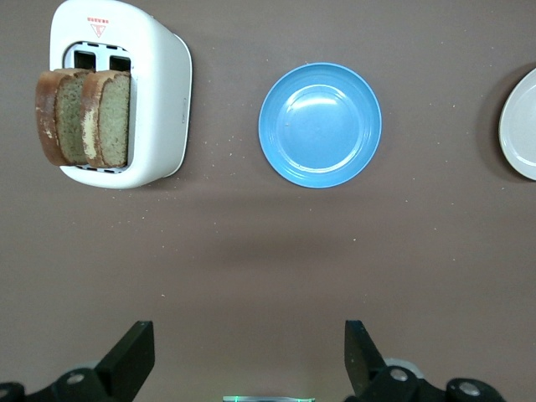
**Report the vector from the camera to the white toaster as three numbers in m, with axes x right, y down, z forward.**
-0.137, -0.140, 0.399

